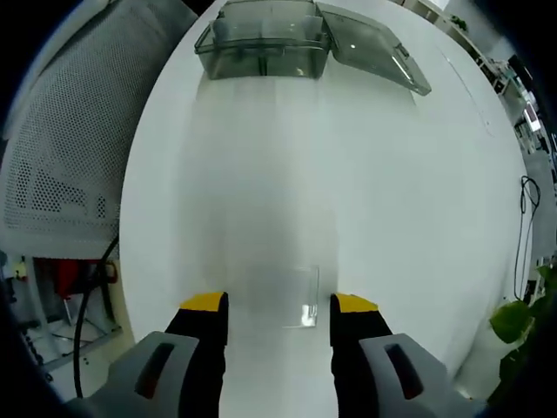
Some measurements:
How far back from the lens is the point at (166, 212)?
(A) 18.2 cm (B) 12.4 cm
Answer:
(B) 12.4 cm
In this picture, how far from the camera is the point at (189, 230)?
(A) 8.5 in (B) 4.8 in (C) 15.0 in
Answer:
(B) 4.8 in
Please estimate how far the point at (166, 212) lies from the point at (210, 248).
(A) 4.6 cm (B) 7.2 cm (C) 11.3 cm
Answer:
(A) 4.6 cm
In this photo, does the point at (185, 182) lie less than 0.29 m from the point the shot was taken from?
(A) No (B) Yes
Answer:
(B) Yes
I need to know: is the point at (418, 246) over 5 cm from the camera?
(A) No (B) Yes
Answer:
(B) Yes
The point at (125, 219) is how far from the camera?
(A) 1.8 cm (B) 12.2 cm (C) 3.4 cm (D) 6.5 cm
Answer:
(B) 12.2 cm
